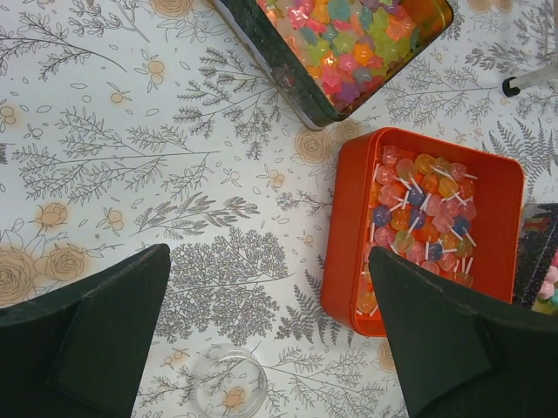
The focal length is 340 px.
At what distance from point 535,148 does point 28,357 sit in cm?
54.4

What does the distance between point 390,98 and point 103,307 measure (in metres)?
0.353

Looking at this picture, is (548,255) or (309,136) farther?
(548,255)

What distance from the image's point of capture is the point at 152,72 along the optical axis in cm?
28.8

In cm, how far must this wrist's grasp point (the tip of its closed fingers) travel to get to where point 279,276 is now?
18.0

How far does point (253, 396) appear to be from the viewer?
316 mm

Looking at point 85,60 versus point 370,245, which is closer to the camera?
point 85,60

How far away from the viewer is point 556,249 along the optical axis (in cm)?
36.6

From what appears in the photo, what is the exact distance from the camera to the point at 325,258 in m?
0.339

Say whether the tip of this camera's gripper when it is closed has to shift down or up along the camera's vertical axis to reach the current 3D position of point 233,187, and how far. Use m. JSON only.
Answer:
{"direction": "up", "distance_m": 0.040}

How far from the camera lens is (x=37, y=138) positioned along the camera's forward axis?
0.860ft

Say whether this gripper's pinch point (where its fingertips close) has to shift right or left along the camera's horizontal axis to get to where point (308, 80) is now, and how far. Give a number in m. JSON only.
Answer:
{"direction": "right", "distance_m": 0.031}

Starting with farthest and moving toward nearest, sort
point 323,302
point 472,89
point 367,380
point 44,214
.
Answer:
point 472,89 → point 367,380 → point 323,302 → point 44,214

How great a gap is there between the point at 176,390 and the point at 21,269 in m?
0.160

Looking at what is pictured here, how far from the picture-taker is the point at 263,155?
12.56 inches

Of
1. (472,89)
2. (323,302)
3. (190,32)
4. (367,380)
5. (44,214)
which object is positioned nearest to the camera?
(44,214)

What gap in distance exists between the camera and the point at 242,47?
31.3 cm

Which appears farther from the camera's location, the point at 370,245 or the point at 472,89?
the point at 472,89

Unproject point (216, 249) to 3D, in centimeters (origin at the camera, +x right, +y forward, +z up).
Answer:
(-4.9, 30.6, -3.3)

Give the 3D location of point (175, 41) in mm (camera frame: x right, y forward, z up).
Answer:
(-84, 294, 148)

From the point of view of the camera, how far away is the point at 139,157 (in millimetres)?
285

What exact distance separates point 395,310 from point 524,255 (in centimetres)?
36.6

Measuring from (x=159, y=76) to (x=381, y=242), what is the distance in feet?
0.864

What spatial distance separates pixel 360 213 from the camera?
0.294m

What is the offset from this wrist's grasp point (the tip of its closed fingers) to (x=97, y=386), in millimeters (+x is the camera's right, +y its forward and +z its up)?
(-45, -60, -28)

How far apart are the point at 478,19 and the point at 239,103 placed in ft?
1.044

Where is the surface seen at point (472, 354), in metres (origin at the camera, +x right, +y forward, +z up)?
(0.044, 0.074, -0.031)
